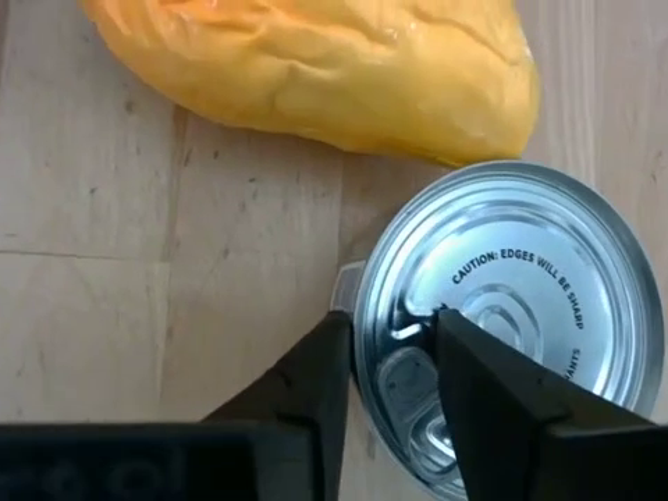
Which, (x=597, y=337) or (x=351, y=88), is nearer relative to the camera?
(x=351, y=88)

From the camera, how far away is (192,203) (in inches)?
4.84

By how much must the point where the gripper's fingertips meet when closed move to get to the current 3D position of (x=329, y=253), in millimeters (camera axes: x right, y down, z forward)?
(-15, -18, 21)

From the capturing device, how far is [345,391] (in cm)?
9.0

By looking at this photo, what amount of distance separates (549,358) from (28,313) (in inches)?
5.17

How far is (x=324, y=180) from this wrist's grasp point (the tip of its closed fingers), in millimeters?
47

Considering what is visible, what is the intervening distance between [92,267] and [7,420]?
0.042 metres

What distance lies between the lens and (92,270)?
0.117 metres

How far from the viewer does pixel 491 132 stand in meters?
0.105

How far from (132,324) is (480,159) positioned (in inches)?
3.86

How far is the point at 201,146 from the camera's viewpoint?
0.407ft

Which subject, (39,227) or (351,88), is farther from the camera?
(39,227)

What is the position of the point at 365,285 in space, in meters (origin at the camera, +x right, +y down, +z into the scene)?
(0.007, 0.008, 0.101)

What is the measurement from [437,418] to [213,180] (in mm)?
84

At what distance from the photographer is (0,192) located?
114 mm

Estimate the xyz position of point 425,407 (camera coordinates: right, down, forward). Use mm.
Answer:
(21, 36, 104)

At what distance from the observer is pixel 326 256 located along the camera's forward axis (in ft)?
0.425

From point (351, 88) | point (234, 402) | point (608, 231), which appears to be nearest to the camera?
point (234, 402)

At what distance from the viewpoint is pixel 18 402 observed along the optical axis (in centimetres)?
11.2

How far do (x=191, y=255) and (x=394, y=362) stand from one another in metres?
0.061

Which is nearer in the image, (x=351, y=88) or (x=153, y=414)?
(x=351, y=88)

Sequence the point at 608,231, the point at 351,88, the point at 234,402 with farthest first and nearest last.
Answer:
the point at 608,231
the point at 351,88
the point at 234,402

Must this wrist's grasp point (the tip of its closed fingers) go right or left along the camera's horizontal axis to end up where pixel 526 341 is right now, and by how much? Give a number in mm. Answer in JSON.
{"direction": "right", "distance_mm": 34}

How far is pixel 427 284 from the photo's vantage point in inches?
4.10

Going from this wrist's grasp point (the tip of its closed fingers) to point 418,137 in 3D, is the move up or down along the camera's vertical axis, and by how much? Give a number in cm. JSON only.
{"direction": "up", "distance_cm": 4.5}

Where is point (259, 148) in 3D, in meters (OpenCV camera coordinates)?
(-0.021, -0.029, 0.127)

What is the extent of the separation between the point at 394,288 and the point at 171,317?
0.060 meters
